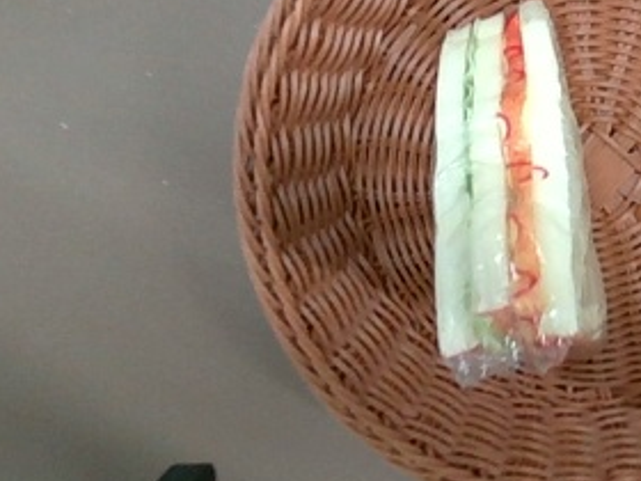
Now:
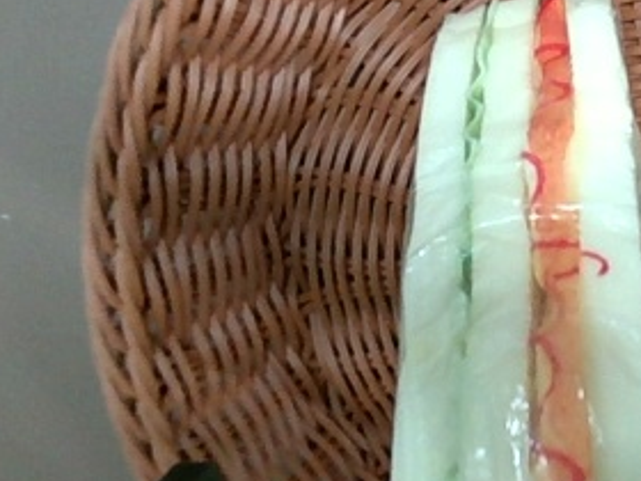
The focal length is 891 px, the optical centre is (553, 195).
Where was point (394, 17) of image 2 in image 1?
[414, 33]
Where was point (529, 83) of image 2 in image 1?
[500, 71]
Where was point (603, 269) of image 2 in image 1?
[545, 175]
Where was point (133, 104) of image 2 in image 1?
[262, 100]
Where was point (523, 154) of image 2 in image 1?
[497, 114]
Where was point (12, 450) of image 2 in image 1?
[178, 337]
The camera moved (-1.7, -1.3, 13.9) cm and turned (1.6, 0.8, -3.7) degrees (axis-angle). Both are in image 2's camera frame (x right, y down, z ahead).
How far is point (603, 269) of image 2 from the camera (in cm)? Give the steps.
Same point in image 1: (545, 175)
Lens distortion: small
With the camera's turn undone = (545, 175) rotated by (-1.6, -0.8, 3.7) degrees = (533, 199)
Disparity in x = 533 - 603 = -70 px
Pixels from centre = 533 - 553 = -20 px
Depth = (focal length * move right - pixels from centre * move ahead) / disparity = (891 * (-1.7) - (-20) * 13.9) / (-70) = (-1514.7 - (-278)) / (-70) = -1236.7 / (-70) = 17.7 cm
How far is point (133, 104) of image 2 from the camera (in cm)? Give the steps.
Same point in image 1: (262, 100)
Lens distortion: small
With the camera's turn undone = (262, 100) rotated by (-1.6, -0.8, 3.7) degrees = (255, 106)
Disparity in x = 255 - 133 = 122 px
Pixels from centre = 255 - 553 = -298 px
Depth = (focal length * move right - pixels from centre * move ahead) / disparity = (891 * (-1.7) - (-298) * 13.9) / 122 = (-1514.7 - (-4142.2)) / 122 = 2627.5 / 122 = 21.5 cm
